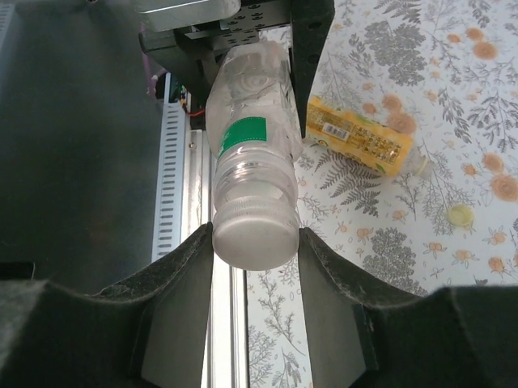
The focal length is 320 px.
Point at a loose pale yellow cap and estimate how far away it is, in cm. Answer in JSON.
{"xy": [460, 214], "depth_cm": 44.3}
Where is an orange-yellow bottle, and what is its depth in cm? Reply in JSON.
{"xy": [356, 133], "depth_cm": 43.5}
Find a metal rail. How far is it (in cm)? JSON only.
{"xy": [197, 186], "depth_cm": 48.6}
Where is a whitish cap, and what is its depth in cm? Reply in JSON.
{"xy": [252, 238], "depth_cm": 14.0}
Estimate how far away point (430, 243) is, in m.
0.432
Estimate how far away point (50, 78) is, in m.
0.588
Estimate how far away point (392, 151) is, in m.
0.423
